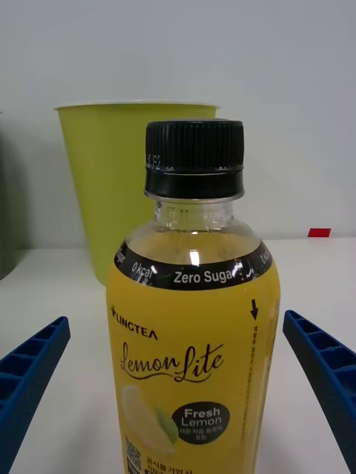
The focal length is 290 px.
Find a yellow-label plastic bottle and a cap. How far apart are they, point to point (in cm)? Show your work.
Yellow-label plastic bottle: pixel (193, 312), depth: about 7.9 cm
Cap: pixel (213, 158), depth: about 7.9 cm
Offset in the image plane: about 4.2 cm
Depth offset = 7.9 - 7.9 = 0.0 cm
Distance = sqrt(offset in the image plane^2 + depth offset^2) = sqrt(4.2^2 + 0.0^2) = 4.2 cm
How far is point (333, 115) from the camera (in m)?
0.48
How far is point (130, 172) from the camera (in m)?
0.31
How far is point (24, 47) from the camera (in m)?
0.41
